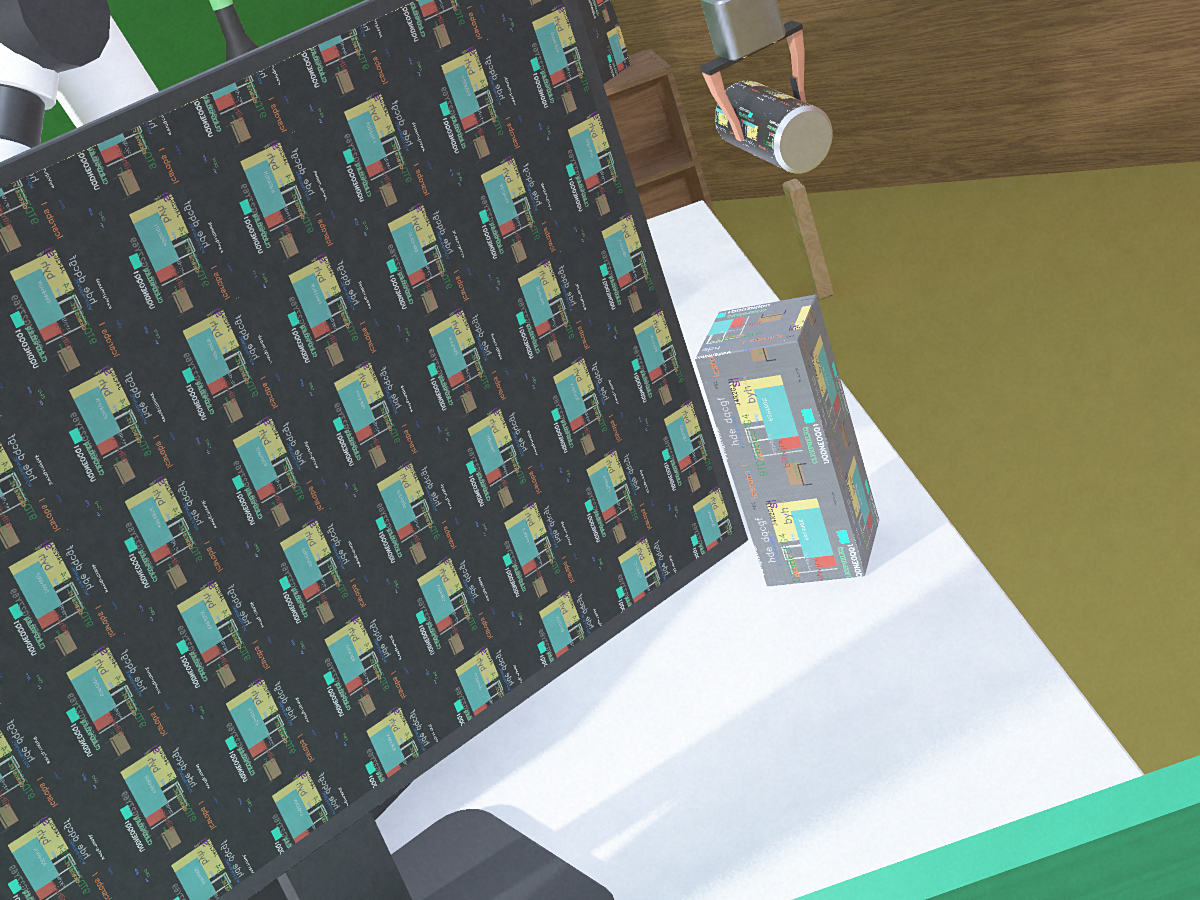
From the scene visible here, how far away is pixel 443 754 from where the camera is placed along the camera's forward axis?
90.3cm

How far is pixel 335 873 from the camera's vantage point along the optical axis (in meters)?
0.886

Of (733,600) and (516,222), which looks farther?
(733,600)

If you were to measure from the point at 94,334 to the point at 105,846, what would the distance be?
0.811ft

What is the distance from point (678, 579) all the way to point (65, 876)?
1.247ft

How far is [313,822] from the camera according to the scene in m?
0.861

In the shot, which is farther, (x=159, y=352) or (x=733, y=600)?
(x=733, y=600)

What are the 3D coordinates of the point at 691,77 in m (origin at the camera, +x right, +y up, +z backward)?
(0.224, 0.912, -4.051)

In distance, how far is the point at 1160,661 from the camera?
2.060 metres

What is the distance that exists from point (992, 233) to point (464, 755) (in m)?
2.614

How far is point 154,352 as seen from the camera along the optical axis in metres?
0.766

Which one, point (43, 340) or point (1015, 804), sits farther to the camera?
point (1015, 804)

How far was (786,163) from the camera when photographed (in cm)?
158.4

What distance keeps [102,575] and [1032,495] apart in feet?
6.363

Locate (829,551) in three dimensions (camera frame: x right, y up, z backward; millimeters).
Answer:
(156, -69, -1124)

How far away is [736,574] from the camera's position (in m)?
1.182

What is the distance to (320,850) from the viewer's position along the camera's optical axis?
0.878m
